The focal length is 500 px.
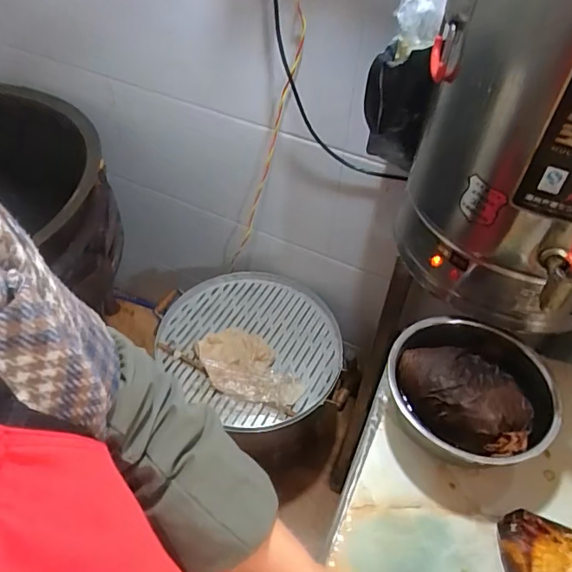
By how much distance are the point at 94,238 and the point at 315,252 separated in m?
0.53

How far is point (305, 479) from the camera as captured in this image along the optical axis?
55.43 inches

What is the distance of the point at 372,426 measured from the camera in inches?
26.61

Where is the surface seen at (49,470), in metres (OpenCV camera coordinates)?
(-0.098, 0.076, 0.206)

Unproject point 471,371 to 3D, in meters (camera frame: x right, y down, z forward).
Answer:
(0.240, 0.110, 0.642)

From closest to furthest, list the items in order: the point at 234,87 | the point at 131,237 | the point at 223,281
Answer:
the point at 234,87, the point at 223,281, the point at 131,237

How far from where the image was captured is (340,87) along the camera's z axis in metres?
1.08

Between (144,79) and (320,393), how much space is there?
32.80 inches

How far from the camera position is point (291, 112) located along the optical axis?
3.346ft

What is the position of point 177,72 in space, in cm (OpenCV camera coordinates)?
(-24.4, -47.9, 111.3)

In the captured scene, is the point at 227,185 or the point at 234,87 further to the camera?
the point at 227,185

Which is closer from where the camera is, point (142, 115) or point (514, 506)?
point (514, 506)

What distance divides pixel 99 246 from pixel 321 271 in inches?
21.74

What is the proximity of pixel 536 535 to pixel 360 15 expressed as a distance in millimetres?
826

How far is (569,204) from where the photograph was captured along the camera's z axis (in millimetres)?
512

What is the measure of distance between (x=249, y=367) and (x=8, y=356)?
3.130 ft

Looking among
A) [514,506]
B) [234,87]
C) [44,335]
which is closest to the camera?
[44,335]

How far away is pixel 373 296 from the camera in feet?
4.08

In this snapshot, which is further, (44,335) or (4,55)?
(4,55)

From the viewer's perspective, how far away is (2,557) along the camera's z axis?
171 millimetres

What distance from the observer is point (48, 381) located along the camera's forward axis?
0.23m

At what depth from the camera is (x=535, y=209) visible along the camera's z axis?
1.744 ft

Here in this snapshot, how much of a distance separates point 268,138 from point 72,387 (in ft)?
3.06
